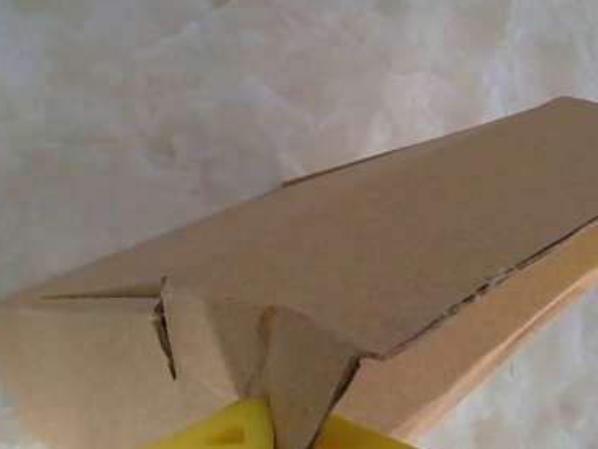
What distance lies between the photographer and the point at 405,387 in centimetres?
14.1

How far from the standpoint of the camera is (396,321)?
8.4 centimetres

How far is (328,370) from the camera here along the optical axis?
0.080 meters

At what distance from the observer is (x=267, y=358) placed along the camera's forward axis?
0.307ft

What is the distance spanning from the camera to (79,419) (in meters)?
0.185

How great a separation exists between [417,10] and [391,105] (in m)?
0.065

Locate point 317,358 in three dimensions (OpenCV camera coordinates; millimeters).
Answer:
(2, 17, 82)

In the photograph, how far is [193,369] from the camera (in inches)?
4.66

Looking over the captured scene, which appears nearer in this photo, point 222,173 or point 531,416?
point 222,173

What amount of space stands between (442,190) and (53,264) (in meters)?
0.170

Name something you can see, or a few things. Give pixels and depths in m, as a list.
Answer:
- box (306, 378): 0.084 m

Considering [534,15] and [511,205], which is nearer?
[511,205]

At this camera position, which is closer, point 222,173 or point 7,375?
point 7,375

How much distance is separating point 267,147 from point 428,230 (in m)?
0.198

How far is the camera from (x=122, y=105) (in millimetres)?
268

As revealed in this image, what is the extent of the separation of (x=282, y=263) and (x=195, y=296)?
0.63 inches

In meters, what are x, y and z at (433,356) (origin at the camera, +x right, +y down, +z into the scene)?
(0.030, 0.030, 0.146)

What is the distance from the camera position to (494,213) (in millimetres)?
127
